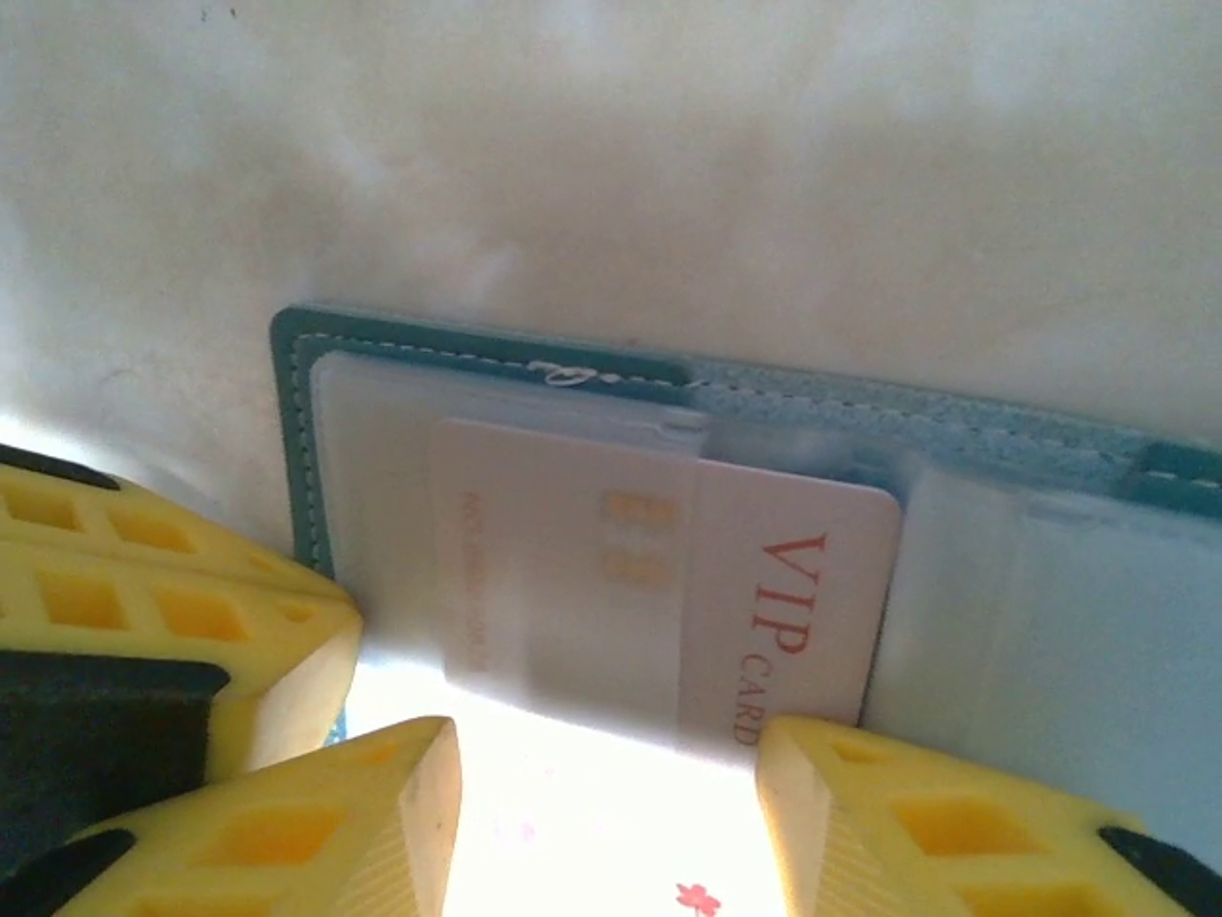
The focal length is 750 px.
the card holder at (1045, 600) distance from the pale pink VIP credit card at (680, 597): 38 mm
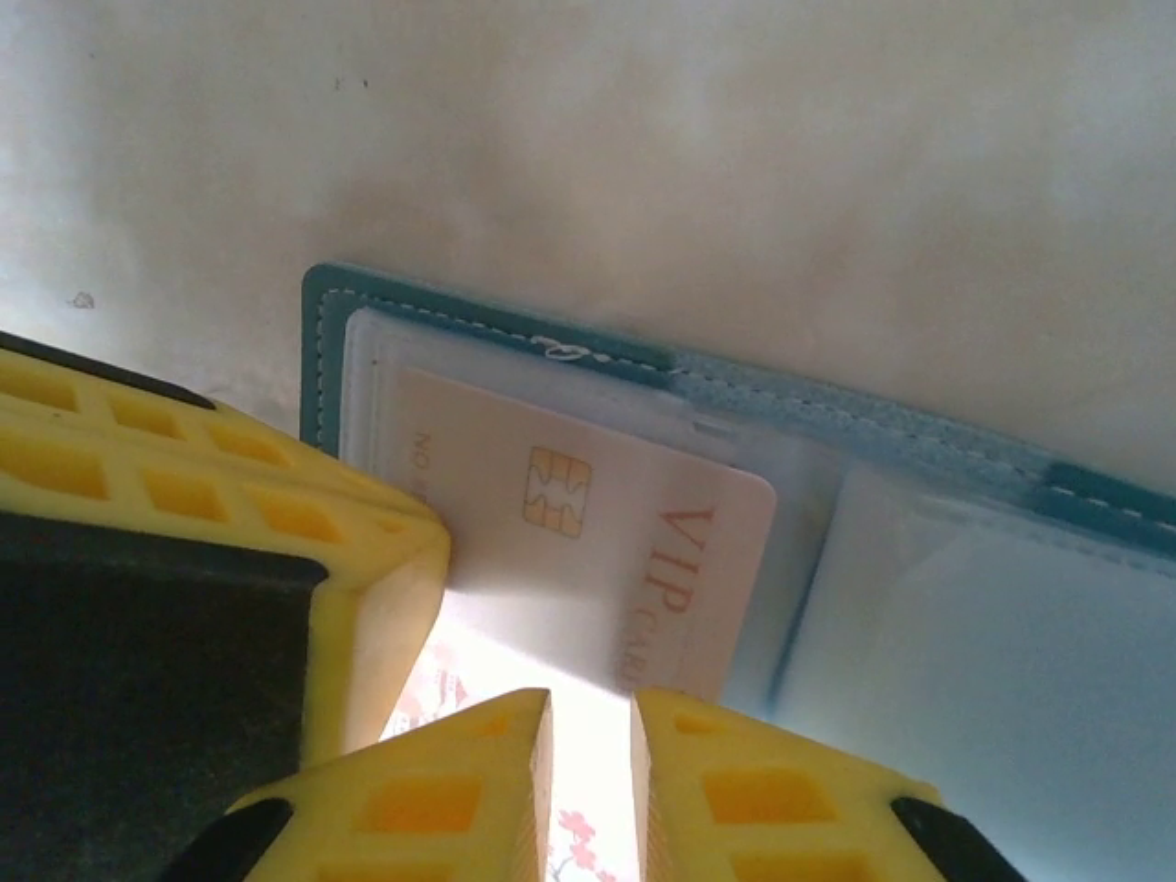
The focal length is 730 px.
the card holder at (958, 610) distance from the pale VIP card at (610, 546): 42 mm
